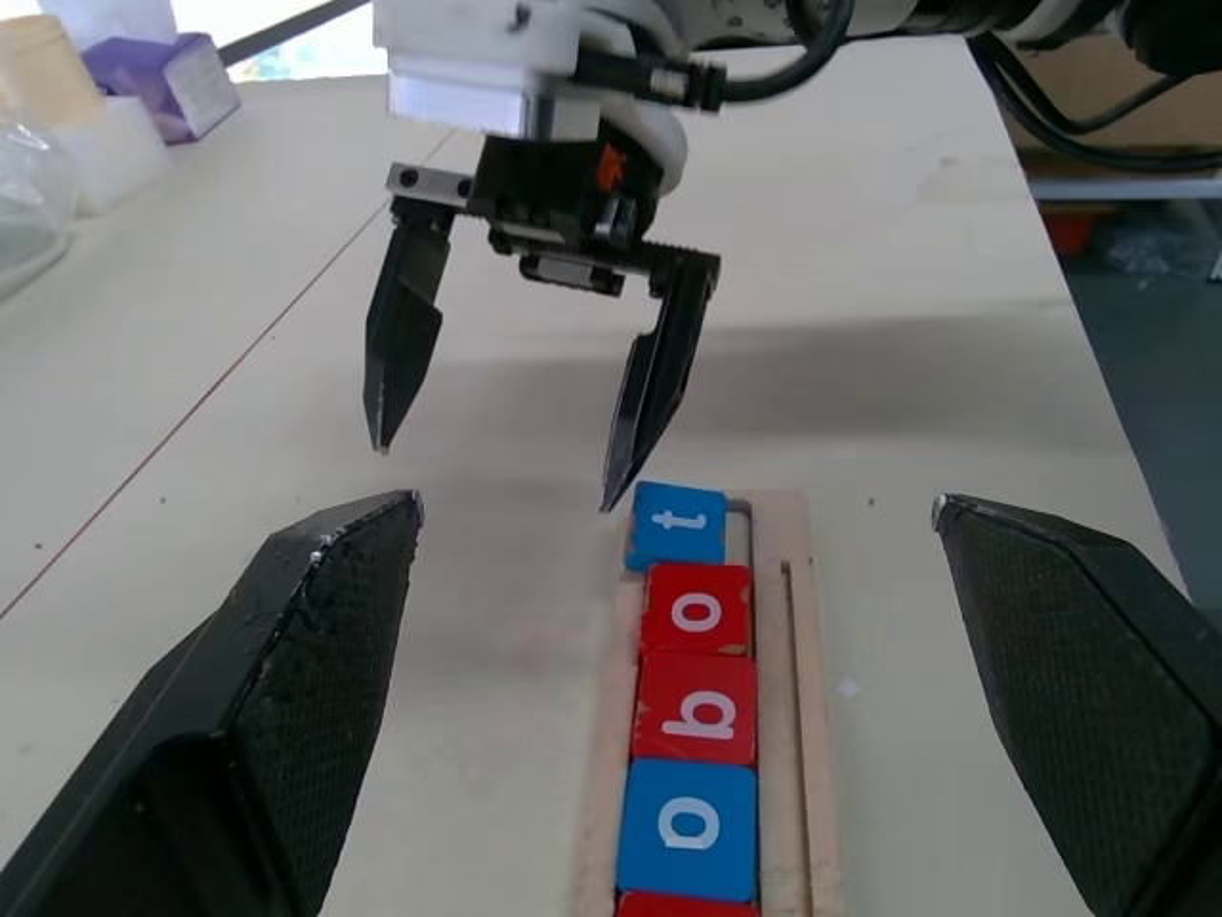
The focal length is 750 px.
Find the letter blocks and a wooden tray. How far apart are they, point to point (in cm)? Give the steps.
Letter blocks: at (695, 679), depth ≈ 20.5 cm
Wooden tray: at (808, 631), depth ≈ 21.5 cm
Difference across the image ≈ 3.5 cm
Depth difference = 21.5 - 20.5 = 1.0 cm
Straight-line distance = √(difference across the image² + depth difference²) = √(3.5² + 1.0²) = 3.6 cm
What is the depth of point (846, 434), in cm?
27.6
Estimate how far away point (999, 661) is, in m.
0.09
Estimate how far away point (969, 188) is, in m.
0.40
